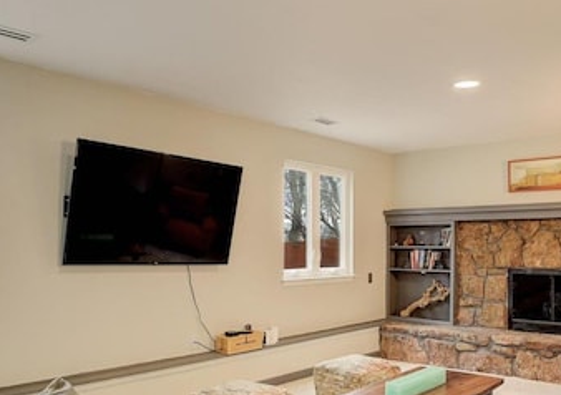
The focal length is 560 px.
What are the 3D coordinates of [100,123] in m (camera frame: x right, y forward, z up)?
(-1.25, 4.07, 0.50)

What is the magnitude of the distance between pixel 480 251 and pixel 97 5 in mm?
4620

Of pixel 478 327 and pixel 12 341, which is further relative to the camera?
pixel 478 327

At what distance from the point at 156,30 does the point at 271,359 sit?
2983 mm

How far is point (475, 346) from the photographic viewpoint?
5.50m

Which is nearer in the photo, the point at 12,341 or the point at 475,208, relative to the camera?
the point at 12,341

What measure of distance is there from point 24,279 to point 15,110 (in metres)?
1.06

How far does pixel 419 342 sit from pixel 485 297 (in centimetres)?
86

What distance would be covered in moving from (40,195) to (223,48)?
151 cm

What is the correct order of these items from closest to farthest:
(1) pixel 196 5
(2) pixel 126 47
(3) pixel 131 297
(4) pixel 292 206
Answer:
(1) pixel 196 5
(2) pixel 126 47
(3) pixel 131 297
(4) pixel 292 206

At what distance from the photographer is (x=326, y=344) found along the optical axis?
5.55 metres

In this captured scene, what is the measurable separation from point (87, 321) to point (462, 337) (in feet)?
12.1

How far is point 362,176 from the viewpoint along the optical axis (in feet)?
20.9

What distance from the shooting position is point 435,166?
642 centimetres

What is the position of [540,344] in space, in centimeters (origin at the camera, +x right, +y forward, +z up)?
(244, 506, -138)

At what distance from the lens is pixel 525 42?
10.5ft

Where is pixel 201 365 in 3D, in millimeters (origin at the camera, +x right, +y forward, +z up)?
(-625, 4362, -1343)

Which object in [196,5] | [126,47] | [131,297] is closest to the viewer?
[196,5]

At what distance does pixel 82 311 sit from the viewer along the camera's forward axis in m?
3.86

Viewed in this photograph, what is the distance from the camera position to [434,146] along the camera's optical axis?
6314 mm

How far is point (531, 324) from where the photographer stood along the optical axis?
5568mm

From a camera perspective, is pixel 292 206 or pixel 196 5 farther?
pixel 292 206

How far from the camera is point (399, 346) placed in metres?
6.11
